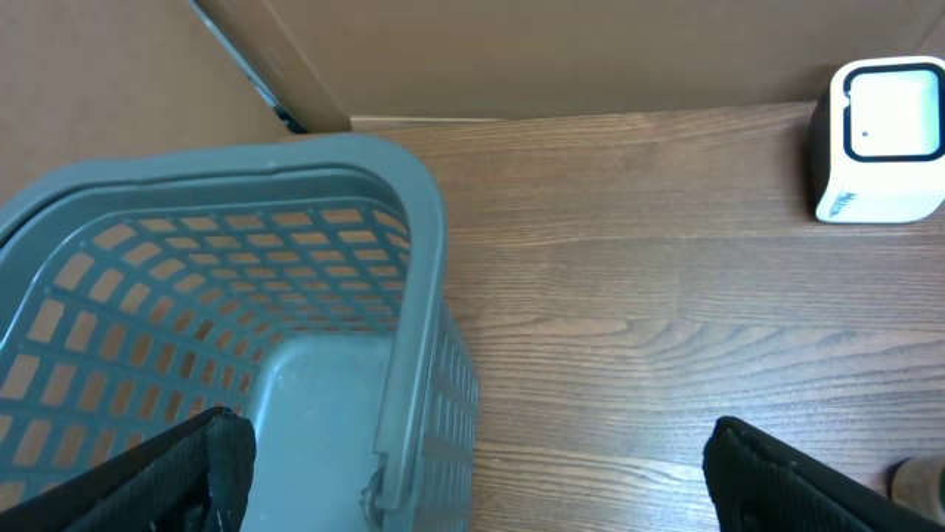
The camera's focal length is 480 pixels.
gripper pushed 16 centimetres where it points... still short of the grey basket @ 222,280? -> yes
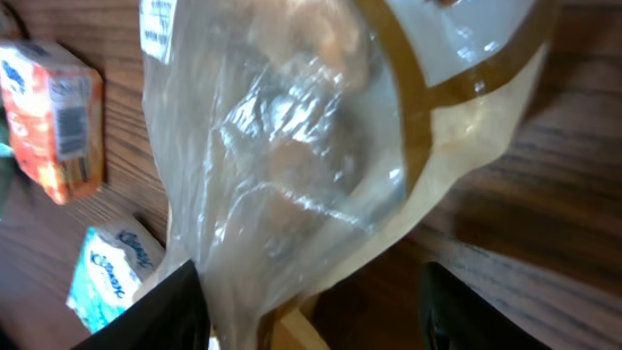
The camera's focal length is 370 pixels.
gripper pushed 5 centimetres where it points... still short of the packet @ 121,253? -> yes
